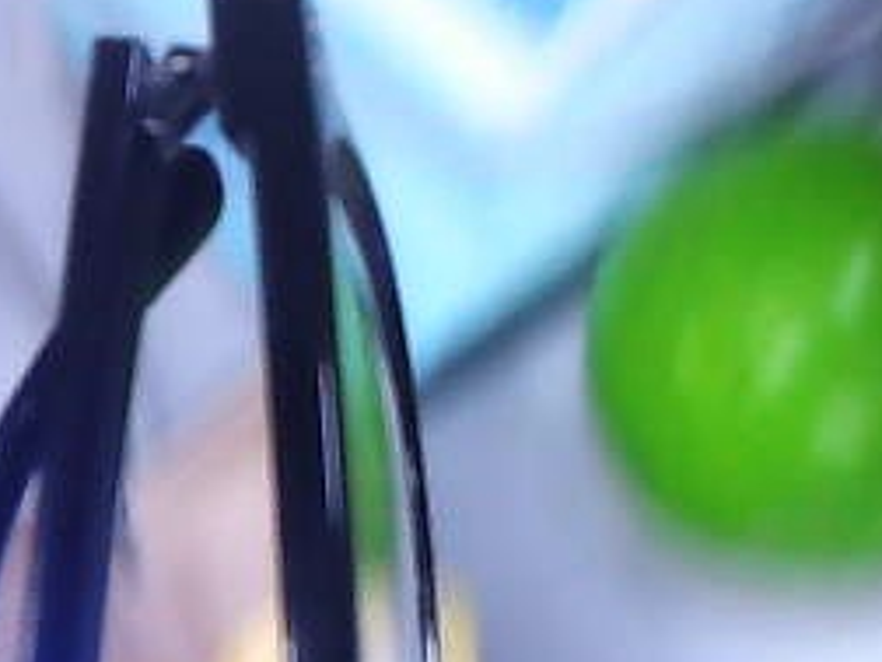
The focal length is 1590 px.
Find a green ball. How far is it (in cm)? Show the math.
Location: (820, 376)
Opposite edges: (819, 124), (819, 558)
Size in the image = 558 - 124 = 434 px
Physical size ≈ 6.9 cm
Depth = focal length * physical size / size in the image = 1590 * 6.9 / 434 = 25.3 cm
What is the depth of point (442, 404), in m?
0.323
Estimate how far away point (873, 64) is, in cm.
30.8
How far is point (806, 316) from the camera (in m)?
0.238
